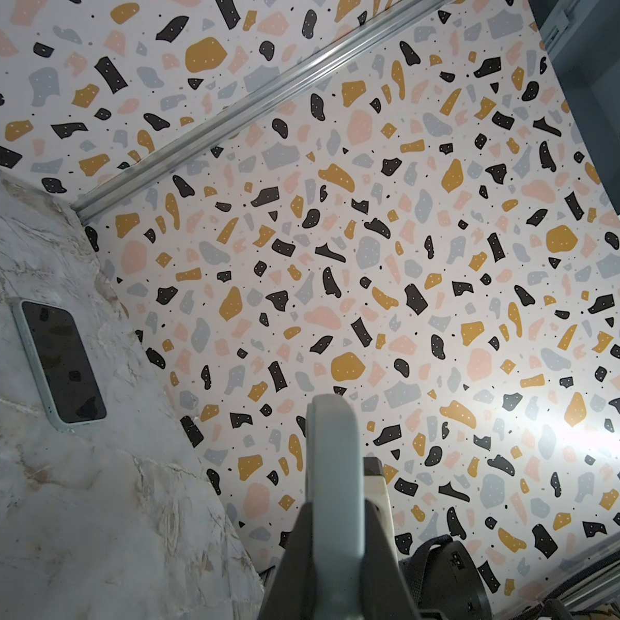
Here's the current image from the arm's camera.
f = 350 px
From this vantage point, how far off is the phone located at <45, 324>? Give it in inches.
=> 16.3 in
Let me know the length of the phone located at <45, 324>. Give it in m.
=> 0.151 m
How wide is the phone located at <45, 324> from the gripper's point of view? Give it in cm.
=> 6.7 cm
